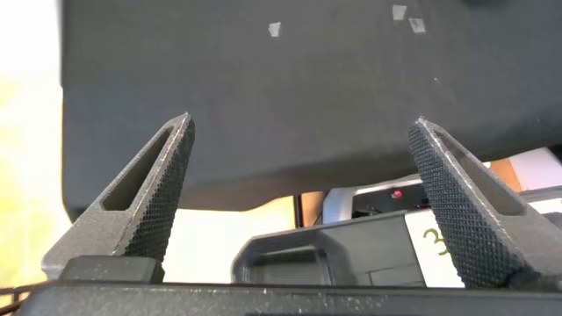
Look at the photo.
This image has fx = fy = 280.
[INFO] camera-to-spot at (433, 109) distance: 42.3 cm
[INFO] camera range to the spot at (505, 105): 41.7 cm
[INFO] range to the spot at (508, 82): 42.6 cm
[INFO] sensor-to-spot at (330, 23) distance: 47.7 cm
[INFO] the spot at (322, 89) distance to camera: 44.4 cm
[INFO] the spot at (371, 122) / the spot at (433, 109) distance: 9.6 cm
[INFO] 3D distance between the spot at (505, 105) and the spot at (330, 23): 29.6 cm
